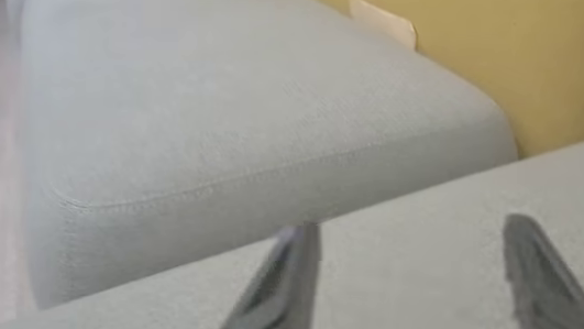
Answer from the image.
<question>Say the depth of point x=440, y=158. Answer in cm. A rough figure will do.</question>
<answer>62 cm</answer>
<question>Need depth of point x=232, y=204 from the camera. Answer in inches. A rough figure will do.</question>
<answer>21 in</answer>
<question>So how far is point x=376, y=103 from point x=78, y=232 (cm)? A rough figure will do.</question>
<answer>34 cm</answer>
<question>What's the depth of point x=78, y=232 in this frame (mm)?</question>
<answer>525 mm</answer>
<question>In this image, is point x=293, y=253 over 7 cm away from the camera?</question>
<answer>yes</answer>
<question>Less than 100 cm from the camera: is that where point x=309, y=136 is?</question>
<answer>yes</answer>
